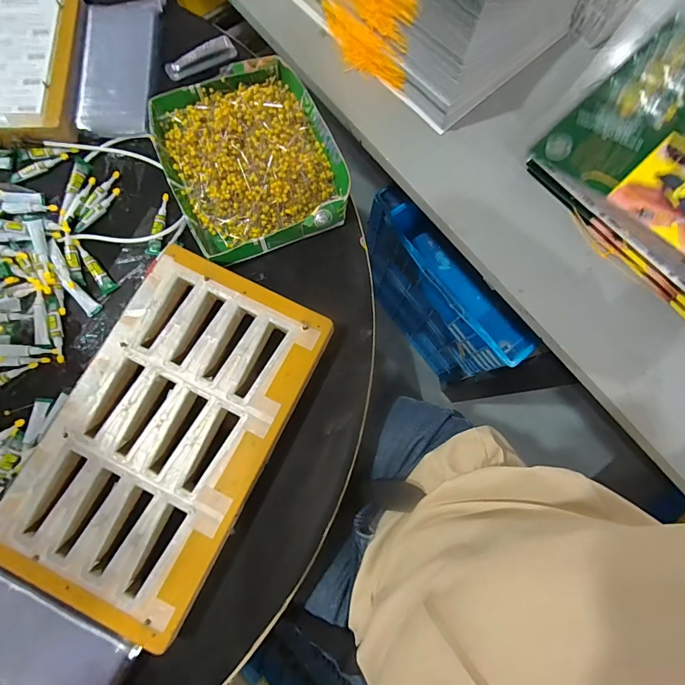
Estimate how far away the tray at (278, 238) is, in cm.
51.2
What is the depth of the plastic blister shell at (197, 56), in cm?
57.2
